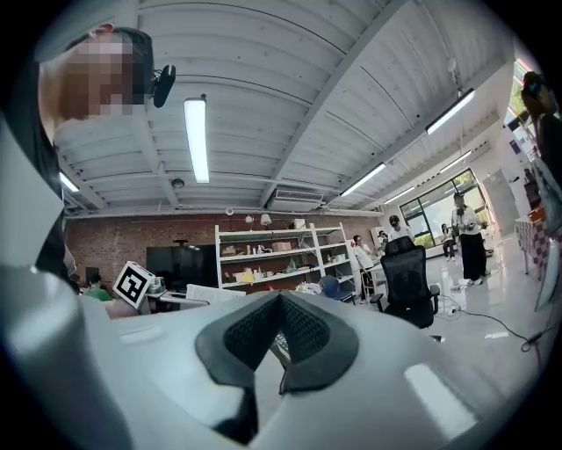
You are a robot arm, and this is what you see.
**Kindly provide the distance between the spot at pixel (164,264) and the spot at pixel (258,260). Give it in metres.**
Around 1.79 meters

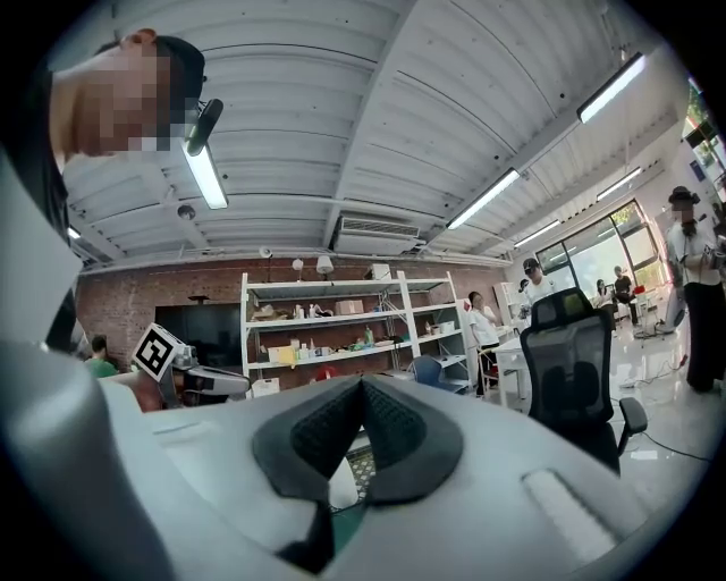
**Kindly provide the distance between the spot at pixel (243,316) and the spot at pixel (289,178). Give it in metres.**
Around 1.54 meters

